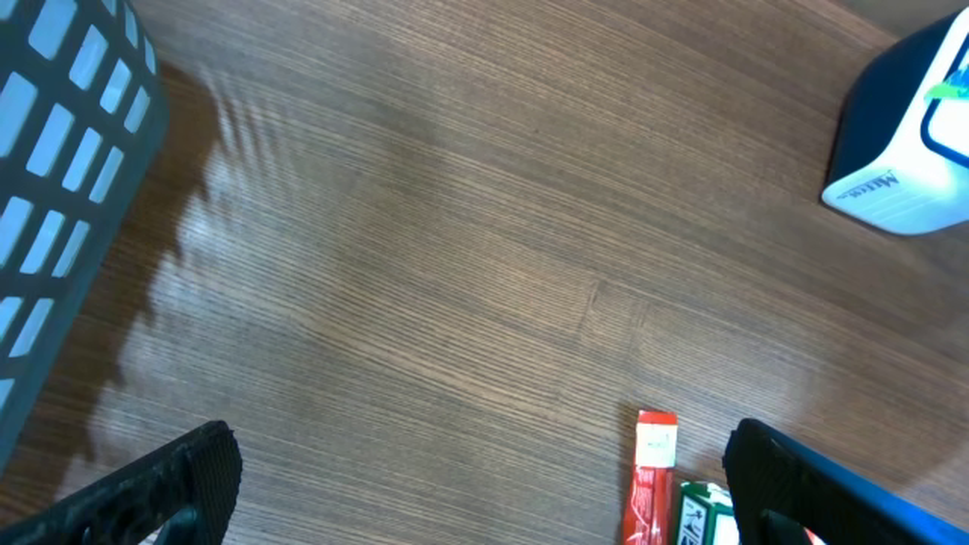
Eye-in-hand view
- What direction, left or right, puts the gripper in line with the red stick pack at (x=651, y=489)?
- Right
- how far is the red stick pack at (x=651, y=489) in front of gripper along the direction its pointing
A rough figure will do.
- 0.14 metres
